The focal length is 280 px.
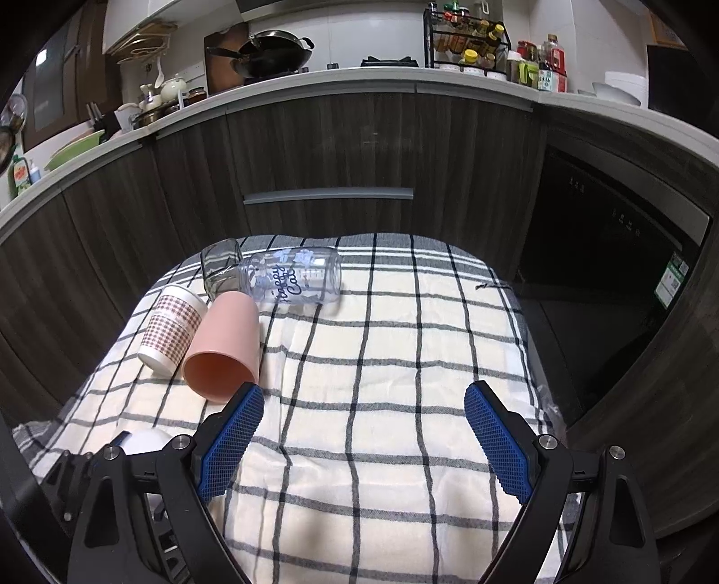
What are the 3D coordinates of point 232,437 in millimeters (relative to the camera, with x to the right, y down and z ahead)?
(-45, 44, 80)

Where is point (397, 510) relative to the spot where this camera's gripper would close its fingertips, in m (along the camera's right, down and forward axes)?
(0.024, 0.114, 0.037)

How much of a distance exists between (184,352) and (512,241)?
0.980 metres

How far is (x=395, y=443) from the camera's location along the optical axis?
210 millimetres

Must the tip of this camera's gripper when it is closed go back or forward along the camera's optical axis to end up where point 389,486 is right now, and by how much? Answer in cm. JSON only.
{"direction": "forward", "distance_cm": 5.3}

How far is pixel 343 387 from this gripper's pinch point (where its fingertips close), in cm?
13.3

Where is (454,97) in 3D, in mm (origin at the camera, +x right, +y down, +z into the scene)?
(250, -590, 571)

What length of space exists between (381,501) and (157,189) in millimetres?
1204

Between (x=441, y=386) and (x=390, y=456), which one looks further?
(x=441, y=386)

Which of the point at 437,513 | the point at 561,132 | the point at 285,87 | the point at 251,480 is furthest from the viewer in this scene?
the point at 285,87

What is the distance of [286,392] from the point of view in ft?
0.825

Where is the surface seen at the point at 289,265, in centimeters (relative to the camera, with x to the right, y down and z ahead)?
(-8.2, -4.9, 29.6)

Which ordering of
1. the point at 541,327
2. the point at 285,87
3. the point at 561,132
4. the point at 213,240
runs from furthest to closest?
the point at 213,240
the point at 541,327
the point at 285,87
the point at 561,132

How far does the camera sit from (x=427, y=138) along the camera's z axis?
673 millimetres

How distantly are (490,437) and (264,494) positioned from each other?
184 mm

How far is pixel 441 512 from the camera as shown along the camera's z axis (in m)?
0.161

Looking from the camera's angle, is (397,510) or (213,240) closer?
(397,510)

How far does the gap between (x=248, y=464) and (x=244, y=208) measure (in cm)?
90.9

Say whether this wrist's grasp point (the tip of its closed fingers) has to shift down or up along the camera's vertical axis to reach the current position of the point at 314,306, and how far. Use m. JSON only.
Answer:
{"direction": "up", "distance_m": 0.040}

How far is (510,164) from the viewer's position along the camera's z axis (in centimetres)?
67.7

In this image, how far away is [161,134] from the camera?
25.81 inches

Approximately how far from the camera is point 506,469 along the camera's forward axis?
7.0 cm

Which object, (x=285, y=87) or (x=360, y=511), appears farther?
(x=285, y=87)

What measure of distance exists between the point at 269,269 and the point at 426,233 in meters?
0.701

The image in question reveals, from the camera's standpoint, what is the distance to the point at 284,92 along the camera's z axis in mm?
598

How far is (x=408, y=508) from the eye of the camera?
16.7cm

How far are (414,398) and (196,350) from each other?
197 millimetres
